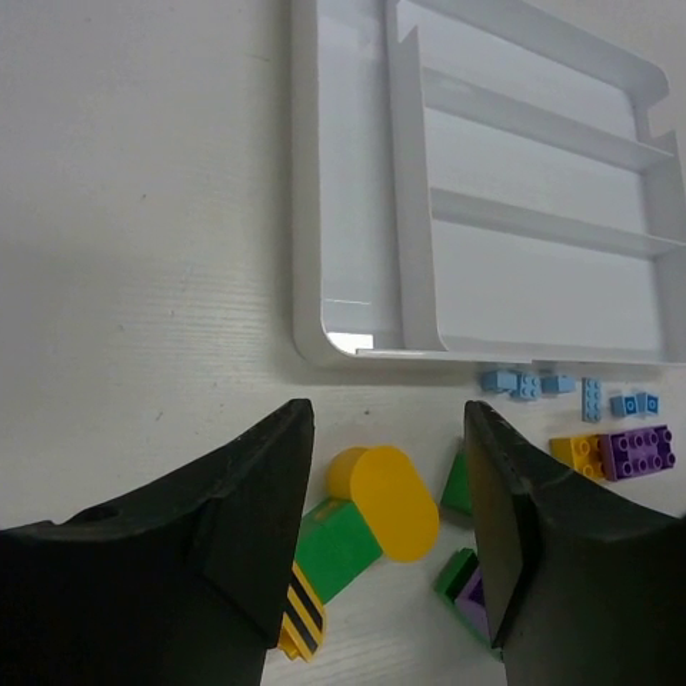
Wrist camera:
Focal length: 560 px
Measuring how far the small green plastic brick at (336, 543) is from the purple brick at (640, 450), with the tape's end hooked on the purple brick at (640, 450), which way does the tape run across the photo: right or left? -> left
On a slide of this picture viewed from its reverse side, which way from the purple brick at (640, 450) is the small green plastic brick at (336, 543), left or right? -> right
